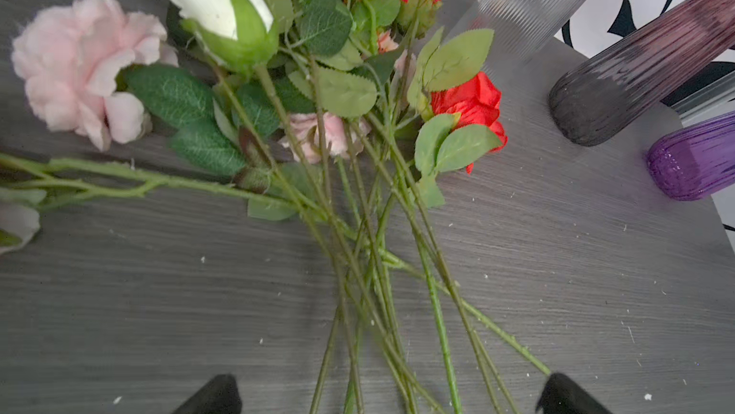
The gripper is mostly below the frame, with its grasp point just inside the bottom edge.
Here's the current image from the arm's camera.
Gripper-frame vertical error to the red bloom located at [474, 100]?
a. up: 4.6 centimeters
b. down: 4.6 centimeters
a
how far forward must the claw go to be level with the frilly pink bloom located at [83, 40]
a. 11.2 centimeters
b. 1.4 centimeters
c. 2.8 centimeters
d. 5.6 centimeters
a
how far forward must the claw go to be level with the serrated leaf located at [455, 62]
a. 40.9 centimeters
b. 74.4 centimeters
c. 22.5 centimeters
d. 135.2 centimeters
c
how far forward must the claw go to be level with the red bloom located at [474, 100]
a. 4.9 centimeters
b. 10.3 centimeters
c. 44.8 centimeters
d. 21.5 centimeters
d
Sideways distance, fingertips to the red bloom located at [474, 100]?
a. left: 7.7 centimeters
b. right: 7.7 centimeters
b
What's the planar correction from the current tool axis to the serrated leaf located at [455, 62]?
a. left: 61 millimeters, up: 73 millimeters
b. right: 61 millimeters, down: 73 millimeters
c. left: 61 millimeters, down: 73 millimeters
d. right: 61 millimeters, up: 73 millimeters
d
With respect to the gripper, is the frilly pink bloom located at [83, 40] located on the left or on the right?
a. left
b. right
a
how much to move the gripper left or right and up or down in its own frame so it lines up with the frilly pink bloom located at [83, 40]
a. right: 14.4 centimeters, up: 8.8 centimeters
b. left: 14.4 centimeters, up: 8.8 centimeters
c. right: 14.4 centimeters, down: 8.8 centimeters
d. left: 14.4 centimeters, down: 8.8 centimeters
b
